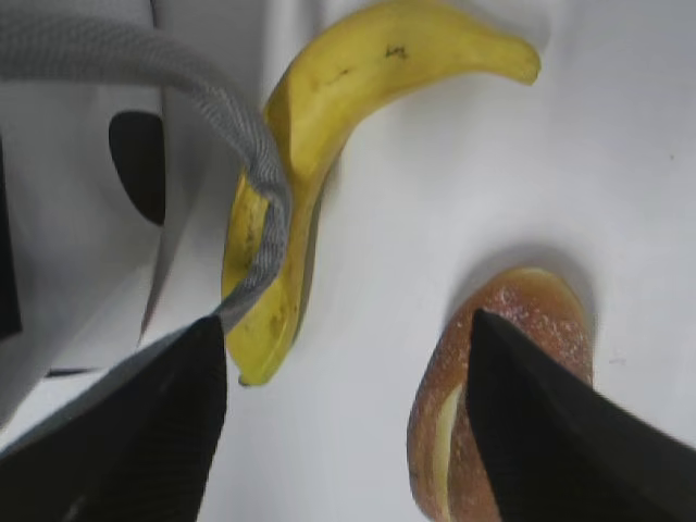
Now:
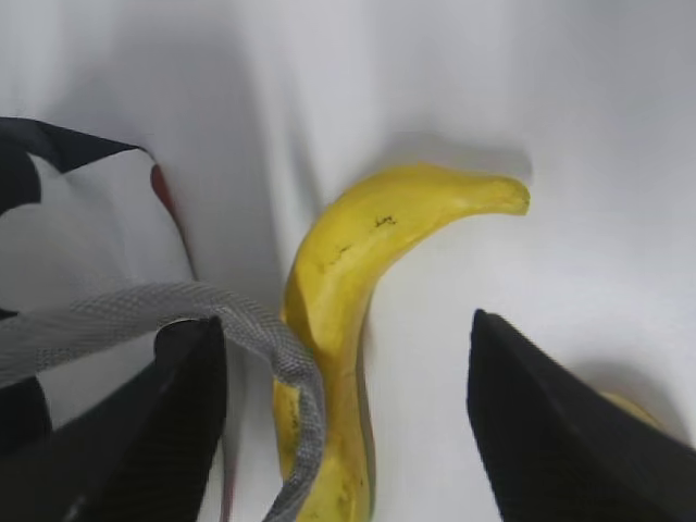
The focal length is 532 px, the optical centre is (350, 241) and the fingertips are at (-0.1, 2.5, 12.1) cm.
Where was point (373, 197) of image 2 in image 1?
[391, 22]
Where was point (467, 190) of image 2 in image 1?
[485, 43]
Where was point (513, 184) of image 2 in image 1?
[530, 49]
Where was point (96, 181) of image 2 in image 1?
out of view
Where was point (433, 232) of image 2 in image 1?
[438, 80]
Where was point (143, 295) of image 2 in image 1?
[145, 40]
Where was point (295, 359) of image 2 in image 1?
[271, 171]
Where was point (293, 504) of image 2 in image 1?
[243, 304]
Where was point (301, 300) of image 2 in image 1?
[287, 114]
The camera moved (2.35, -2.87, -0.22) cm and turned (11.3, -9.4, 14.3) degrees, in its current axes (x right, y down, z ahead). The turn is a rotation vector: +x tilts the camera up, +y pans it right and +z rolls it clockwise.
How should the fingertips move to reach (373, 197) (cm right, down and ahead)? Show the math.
Match in image 1: (391, 22)
Lens distortion: small
With the camera's turn undone = (391, 22) rotated by (-11.3, 9.4, -14.3) degrees = (434, 120)
Parallax in y = 120 − 197 = -77 px
Pixels from centre = 120 − 241 = -121 px
Depth = (focal length × move down − pixels from centre × move ahead) / parallax = (532 × (-2.87) − (-121) × (-0.22)) / (-77) = (-1526.84 − 26.62) / (-77) = -1553.46 / (-77) = 20.2 cm
Right of the camera = (x − centre x) × depth / focal length = (373 − 350) × 20.2 / 532 = 0.9 cm
Down from the camera = (y − centre y) × depth / focal length = (197 − 241) × 20.2 / 532 = -1.7 cm
From the fingertips = (right, down, depth) − fingertips = (0.9, -1.7, 20.2) − (-0.1, 2.5, 12.1) = (1.0, -4.2, 8.1) cm
Between the fingers? no
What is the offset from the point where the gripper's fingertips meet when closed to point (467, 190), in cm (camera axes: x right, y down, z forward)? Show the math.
Match in image 1: (485, 43)
Lens distortion: small
With the camera's turn undone = (485, 43) rotated by (-11.3, 9.4, -14.3) degrees = (530, 111)
Parallax in y = 111 − 190 = -79 px
Pixels from centre = 111 − 241 = -130 px
Depth = (focal length × move down − pixels from centre × move ahead) / parallax = (532 × (-2.87) − (-130) × (-0.22)) / (-79) = (-1526.84 − 28.6) / (-79) = -1555.44 / (-79) = 19.7 cm
Right of the camera = (x − centre x) × depth / focal length = (467 − 350) × 19.7 / 532 = 4.3 cm
Down from the camera = (y − centre y) × depth / focal length = (190 − 241) × 19.7 / 532 = -1.9 cm
From the fingertips = (right, down, depth) − fingertips = (4.3, -1.9, 19.7) − (-0.1, 2.5, 12.1) = (4.4, -4.4, 7.6) cm
Between the fingers? no
